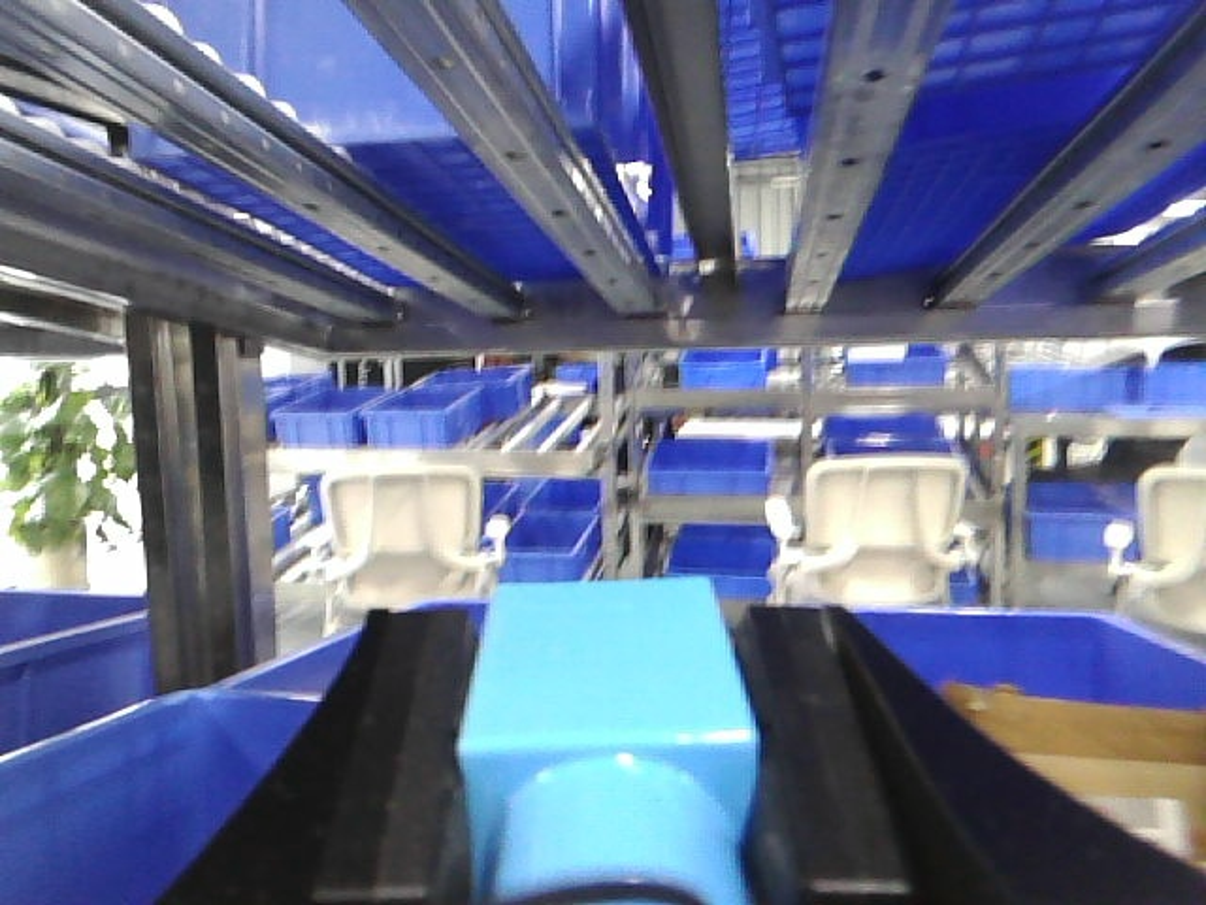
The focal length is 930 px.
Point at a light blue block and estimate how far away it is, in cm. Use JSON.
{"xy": [609, 745], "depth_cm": 8.6}
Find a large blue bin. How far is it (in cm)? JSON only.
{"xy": [115, 802], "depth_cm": 55.7}
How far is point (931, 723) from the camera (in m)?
0.09
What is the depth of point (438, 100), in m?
0.41
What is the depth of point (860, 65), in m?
0.37
